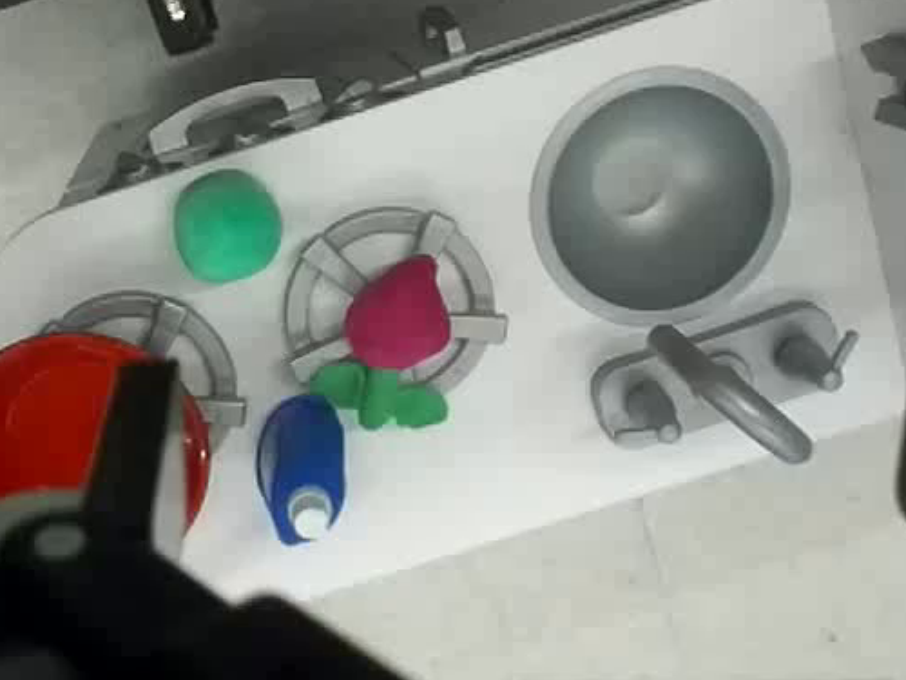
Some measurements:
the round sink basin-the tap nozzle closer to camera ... the tap nozzle
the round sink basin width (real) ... 17 centimeters
